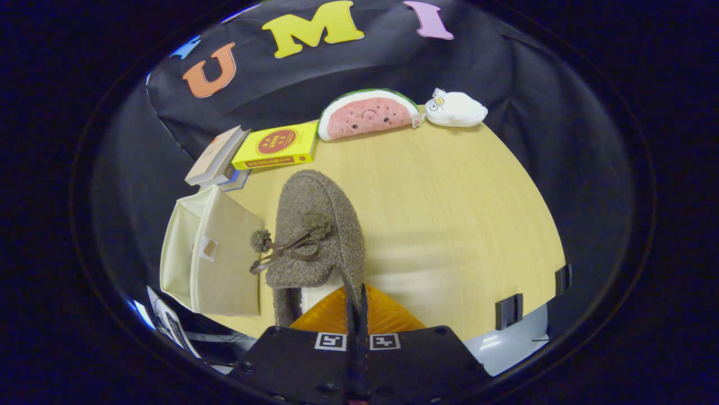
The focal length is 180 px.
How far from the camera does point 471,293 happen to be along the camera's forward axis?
9.04 inches

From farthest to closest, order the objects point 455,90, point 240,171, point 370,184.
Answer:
1. point 455,90
2. point 240,171
3. point 370,184

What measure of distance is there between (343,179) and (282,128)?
0.34 meters

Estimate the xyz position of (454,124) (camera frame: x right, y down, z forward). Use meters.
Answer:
(0.275, -0.289, 0.455)

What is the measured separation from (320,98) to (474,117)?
23.98 inches

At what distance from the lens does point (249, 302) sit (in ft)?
0.79

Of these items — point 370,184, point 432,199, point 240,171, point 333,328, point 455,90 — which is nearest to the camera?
point 333,328

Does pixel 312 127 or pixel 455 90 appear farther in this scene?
pixel 455 90

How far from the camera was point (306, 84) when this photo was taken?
0.55m

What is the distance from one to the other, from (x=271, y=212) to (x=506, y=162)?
0.66m

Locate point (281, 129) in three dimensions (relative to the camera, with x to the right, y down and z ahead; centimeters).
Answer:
(-28.8, -30.0, 52.2)

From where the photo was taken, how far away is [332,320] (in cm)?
8.2

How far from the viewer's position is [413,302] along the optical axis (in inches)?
9.47

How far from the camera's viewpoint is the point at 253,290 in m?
0.27

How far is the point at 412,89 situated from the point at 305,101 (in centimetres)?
47.4

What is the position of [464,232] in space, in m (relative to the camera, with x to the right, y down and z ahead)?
(0.188, 0.058, 0.301)

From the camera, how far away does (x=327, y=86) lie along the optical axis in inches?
22.84

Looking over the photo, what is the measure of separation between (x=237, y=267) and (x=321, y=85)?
0.77 metres

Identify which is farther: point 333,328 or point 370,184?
point 370,184

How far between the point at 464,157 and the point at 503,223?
0.757 ft

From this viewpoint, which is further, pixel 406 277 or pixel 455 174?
pixel 455 174

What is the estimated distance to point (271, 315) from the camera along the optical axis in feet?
0.82

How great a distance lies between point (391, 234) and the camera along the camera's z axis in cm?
32.3
